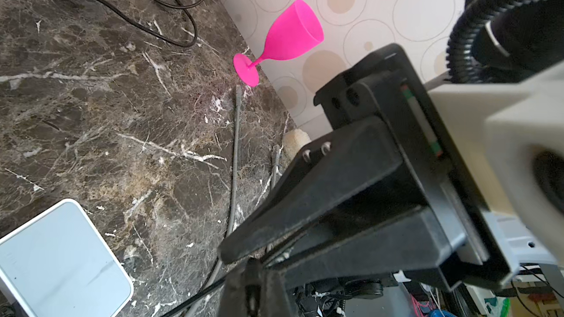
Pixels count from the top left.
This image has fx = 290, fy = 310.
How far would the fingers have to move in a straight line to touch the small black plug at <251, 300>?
0.011 m.
